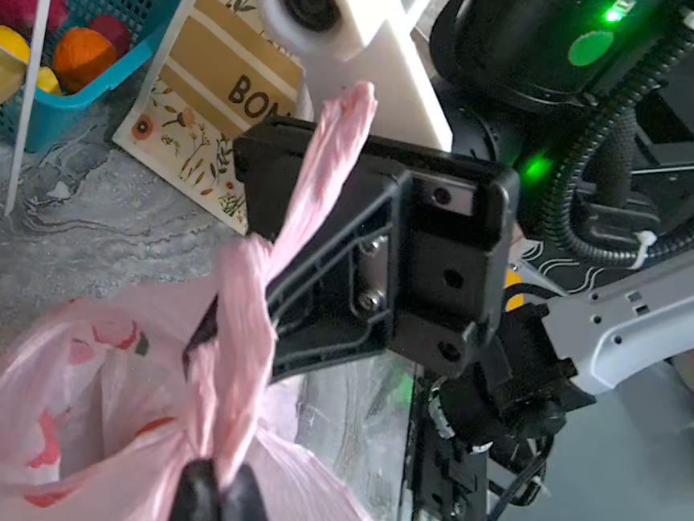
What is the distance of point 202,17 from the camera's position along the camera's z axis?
0.45 metres

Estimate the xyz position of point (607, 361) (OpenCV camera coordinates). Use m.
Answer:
(0.187, 0.066, 0.473)

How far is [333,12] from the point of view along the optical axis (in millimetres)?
145

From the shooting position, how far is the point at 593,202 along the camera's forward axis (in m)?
0.27

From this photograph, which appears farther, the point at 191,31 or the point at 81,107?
the point at 191,31

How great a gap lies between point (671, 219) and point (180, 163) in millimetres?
414

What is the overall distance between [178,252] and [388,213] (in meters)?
0.38

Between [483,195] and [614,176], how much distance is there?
0.12 meters

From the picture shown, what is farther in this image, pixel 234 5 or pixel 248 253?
pixel 234 5

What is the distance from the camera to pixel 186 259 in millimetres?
514

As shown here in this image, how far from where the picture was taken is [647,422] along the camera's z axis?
2.616 ft

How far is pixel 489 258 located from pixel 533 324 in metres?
0.33

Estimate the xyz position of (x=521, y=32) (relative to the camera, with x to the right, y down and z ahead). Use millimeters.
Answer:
(65, -84, 221)

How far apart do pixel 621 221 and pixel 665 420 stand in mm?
641

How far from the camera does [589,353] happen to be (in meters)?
0.47

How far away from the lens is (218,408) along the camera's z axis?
108 mm

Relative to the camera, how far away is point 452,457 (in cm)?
56.1

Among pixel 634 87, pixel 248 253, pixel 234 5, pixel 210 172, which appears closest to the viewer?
pixel 248 253

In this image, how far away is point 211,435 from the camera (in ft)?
0.35

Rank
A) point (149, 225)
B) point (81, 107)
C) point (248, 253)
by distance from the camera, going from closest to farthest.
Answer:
1. point (248, 253)
2. point (81, 107)
3. point (149, 225)

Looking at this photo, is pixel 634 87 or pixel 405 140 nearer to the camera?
pixel 405 140

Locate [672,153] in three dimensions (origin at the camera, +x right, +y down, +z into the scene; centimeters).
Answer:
(14.5, -4.9, 28.6)

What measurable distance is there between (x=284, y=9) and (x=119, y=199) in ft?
1.34
